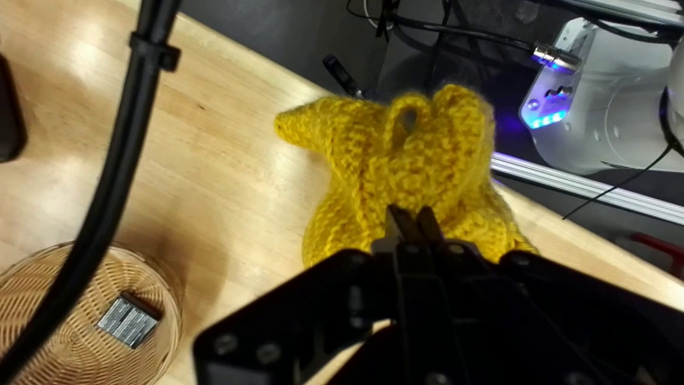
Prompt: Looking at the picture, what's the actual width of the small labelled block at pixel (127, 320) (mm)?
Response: 46 millimeters

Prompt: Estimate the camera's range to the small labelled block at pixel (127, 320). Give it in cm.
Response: 38.3 centimeters

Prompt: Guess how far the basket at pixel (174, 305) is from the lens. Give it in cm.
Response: 34.4 centimeters

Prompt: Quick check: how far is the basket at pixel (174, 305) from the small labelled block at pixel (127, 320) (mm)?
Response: 78 millimeters

